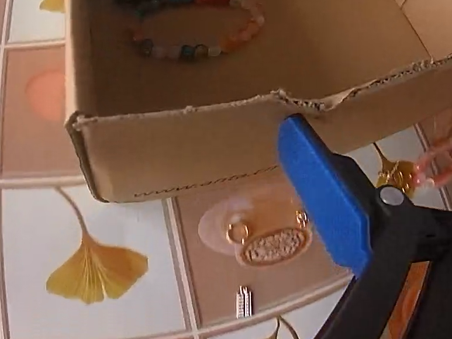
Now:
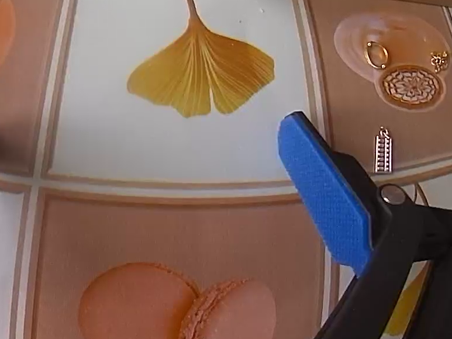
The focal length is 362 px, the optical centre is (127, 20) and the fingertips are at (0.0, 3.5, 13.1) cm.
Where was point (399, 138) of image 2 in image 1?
[259, 289]
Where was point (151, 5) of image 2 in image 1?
[53, 228]
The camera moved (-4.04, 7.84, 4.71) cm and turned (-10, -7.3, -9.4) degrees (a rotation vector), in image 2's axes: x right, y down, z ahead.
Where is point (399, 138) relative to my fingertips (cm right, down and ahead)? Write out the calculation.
In image 1: (259, 289)
Lens distortion: too large to triangulate
Estimated depth ≈ 10.6 cm
Right of the camera ≈ 10.6 cm
Down from the camera ≈ 4.6 cm
Offset = (right, down, depth) - fingertips = (10.6, 4.6, 10.6) - (0.0, 3.5, 13.1) = (10.6, 1.1, -2.5) cm
Would closing now pinch that exact spot? no
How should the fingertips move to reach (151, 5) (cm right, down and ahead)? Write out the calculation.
In image 1: (53, 228)
Lens distortion: too large to triangulate
Estimated depth ≈ 13.7 cm
Right of the camera = (x - centre x) * depth / focal length = (151 - 127) * 13.7 / 362 = 0.9 cm
Down from the camera = (y - centre y) * depth / focal length = (5 - 20) * 13.7 / 362 = -0.6 cm
Offset = (right, down, depth) - fingertips = (0.9, -0.6, 13.7) - (0.0, 3.5, 13.1) = (0.9, -4.1, 0.6) cm
Would closing now pinch that exact spot? no
